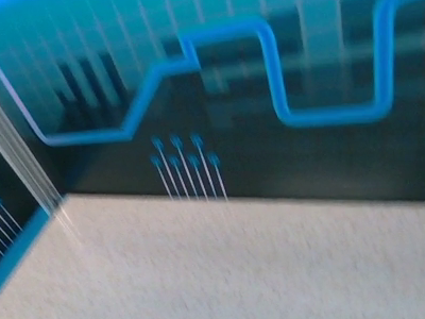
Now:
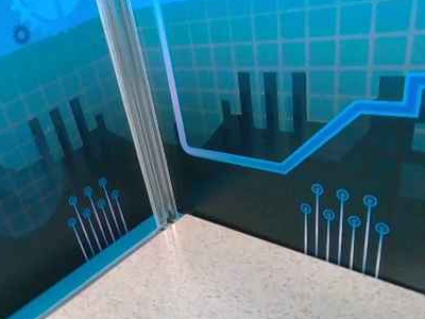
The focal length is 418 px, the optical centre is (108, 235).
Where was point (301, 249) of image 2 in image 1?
[166, 194]
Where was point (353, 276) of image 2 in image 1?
[209, 205]
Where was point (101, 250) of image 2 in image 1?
[3, 254]
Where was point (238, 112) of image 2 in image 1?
[72, 98]
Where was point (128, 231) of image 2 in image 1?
[22, 229]
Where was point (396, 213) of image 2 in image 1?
[218, 145]
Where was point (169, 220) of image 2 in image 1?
[56, 206]
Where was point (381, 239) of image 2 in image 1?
[217, 168]
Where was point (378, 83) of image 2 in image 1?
[163, 49]
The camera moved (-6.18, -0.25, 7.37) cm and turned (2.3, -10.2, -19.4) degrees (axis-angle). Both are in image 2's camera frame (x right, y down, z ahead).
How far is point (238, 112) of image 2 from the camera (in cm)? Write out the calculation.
In image 1: (72, 98)
Lens distortion: small
Without the rotation = (72, 98) rotated by (-2.3, 10.2, 19.4) degrees = (190, 123)
Shift in x = 190 - 238 = -48 px
Pixels from centre = 190 - 108 = 82 px
Depth = (focal length × move right - pixels from centre × move ahead) / shift = (418 × (-6.18) - 82 × 7.37) / (-48) = (-2583.24 - 604.34) / (-48) = -3187.58 / (-48) = 66.4 cm
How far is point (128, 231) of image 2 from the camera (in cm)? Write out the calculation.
In image 1: (22, 229)
Lens distortion: small
Without the rotation = (22, 229) rotated by (-2.3, 10.2, 19.4) degrees = (100, 230)
Shift in x = 100 - 128 = -28 px
Pixels from centre = 100 - 108 = -8 px
Depth = (focal length × move right - pixels from centre × move ahead) / shift = (418 × (-6.18) - (-8) × 7.37) / (-28) = (-2583.24 - (-58.96)) / (-28) = -2524.28 / (-28) = 90.2 cm
